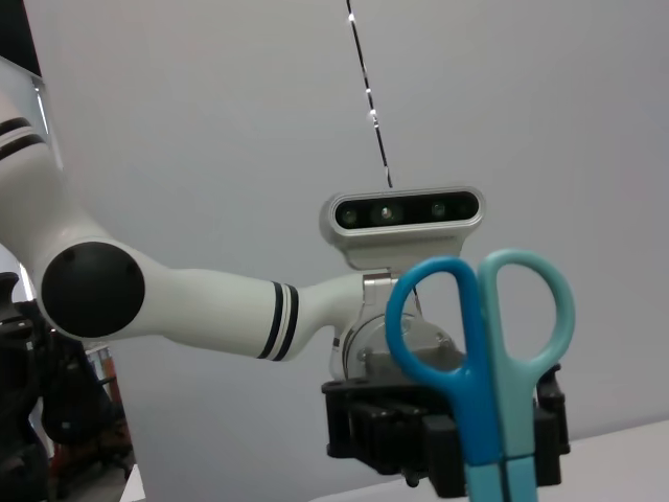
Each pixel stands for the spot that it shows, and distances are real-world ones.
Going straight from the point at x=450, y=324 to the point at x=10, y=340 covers 2.11 meters.
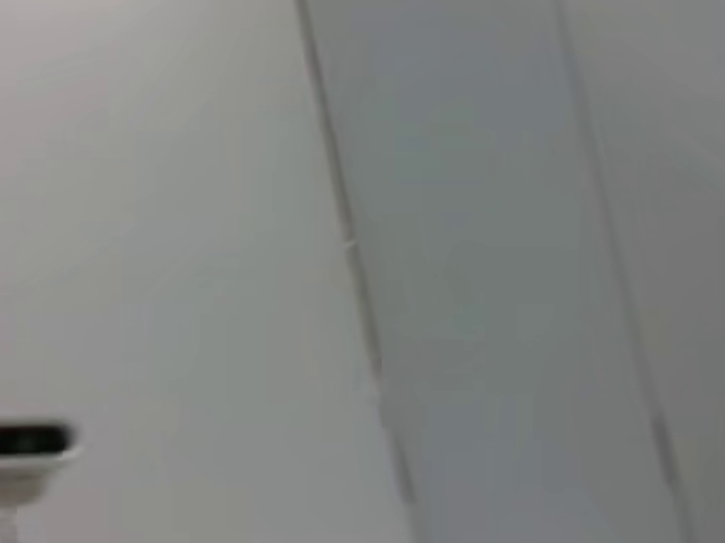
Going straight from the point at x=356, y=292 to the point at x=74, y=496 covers 0.36 meters.
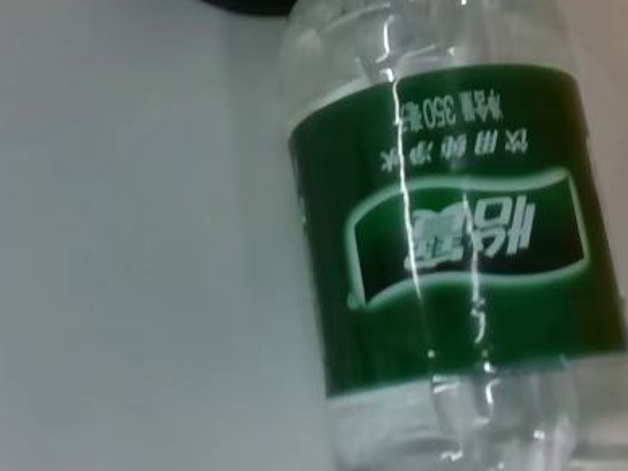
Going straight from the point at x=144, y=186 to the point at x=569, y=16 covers 0.11 meters.
